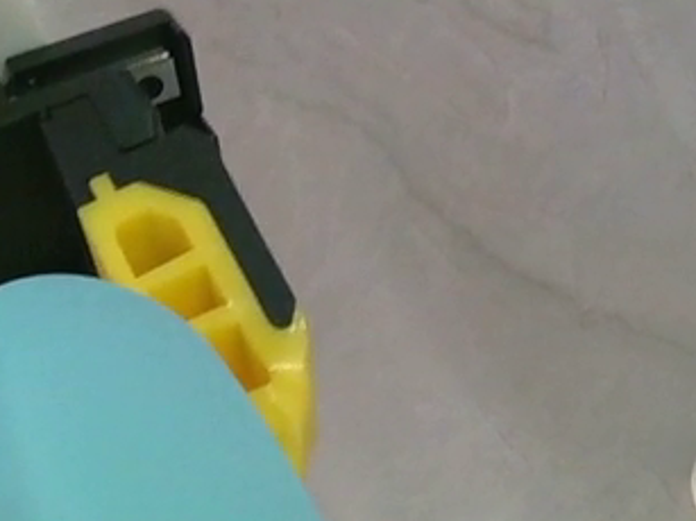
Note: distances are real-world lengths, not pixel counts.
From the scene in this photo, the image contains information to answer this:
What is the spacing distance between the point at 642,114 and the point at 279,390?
389mm

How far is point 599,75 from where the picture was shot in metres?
0.49

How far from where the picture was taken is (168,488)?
0.10 meters

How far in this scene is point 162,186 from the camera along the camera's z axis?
5.75 inches

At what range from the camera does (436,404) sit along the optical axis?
40.8 centimetres

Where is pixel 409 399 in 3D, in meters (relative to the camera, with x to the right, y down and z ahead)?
(0.027, 0.063, 0.411)

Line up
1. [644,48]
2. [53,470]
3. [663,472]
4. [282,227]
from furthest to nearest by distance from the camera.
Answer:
[644,48] > [282,227] > [663,472] > [53,470]

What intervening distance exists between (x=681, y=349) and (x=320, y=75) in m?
0.24

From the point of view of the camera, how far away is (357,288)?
0.44 m

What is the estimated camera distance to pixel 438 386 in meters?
0.41

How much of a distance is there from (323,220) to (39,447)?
0.37 m

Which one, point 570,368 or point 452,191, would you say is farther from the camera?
point 452,191

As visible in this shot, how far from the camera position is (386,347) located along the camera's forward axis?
424mm

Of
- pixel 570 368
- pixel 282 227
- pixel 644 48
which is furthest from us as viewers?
pixel 644 48

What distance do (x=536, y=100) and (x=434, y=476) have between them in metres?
0.21

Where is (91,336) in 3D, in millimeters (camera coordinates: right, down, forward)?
(-31, 9, 108)

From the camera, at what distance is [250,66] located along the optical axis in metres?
0.51

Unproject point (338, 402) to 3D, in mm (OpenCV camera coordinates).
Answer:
(-4, 64, 413)

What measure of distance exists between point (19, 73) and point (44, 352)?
0.252 ft

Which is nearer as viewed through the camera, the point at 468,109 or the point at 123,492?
the point at 123,492

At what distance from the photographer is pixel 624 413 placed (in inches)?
15.69

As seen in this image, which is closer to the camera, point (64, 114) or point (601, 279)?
point (64, 114)

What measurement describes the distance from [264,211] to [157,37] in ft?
0.97
